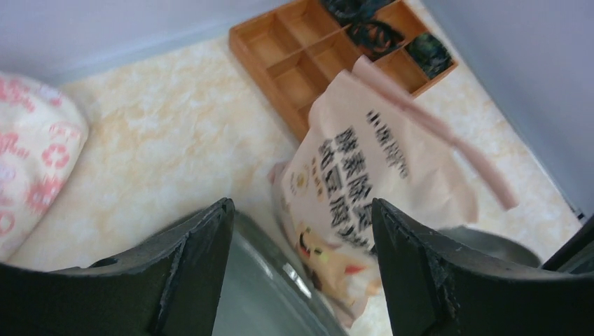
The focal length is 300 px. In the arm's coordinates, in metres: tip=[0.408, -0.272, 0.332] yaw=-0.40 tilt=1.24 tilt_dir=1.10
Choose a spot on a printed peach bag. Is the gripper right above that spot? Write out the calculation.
Printed peach bag: at (374, 153)
Where the gripper would land: (264, 251)
Offset right in the picture ≈ 0.081 m
Offset up in the picture ≈ 0.072 m
Picture right, in the arm's axes = (cos(yaw), sin(yaw)) = (cos(-0.40), sin(-0.40)) = (0.921, -0.389)
Picture up, in the arm's axes = (-sin(yaw), cos(yaw)) = (0.389, 0.921)
Move = offset right * picture right + offset up * picture up = 0.081 * (0.921, -0.389) + 0.072 * (0.389, 0.921) = (0.103, 0.035) m
Goal = tip + move = (0.408, -0.272) + (0.103, 0.035) = (0.511, -0.237) m
Length of the move = sqrt(0.103^2 + 0.035^2) = 0.109 m
Lined up (within 0.02 m)? 0.109 >= 0.02, so no
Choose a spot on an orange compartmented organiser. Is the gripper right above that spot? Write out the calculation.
Orange compartmented organiser: at (293, 49)
Where the gripper would land: (264, 251)
Offset right in the picture ≈ 0.039 m
Offset up in the picture ≈ 0.348 m
Picture right, in the arm's axes = (cos(yaw), sin(yaw)) = (cos(-0.40), sin(-0.40)) = (0.921, -0.389)
Picture up, in the arm's axes = (-sin(yaw), cos(yaw)) = (0.389, 0.921)
Move = offset right * picture right + offset up * picture up = 0.039 * (0.921, -0.389) + 0.348 * (0.389, 0.921) = (0.171, 0.305) m
Goal = tip + move = (0.408, -0.272) + (0.171, 0.305) = (0.579, 0.033) m
Length of the move = sqrt(0.171^2 + 0.305^2) = 0.350 m
Lined up (within 0.02 m)? 0.350 >= 0.02, so no
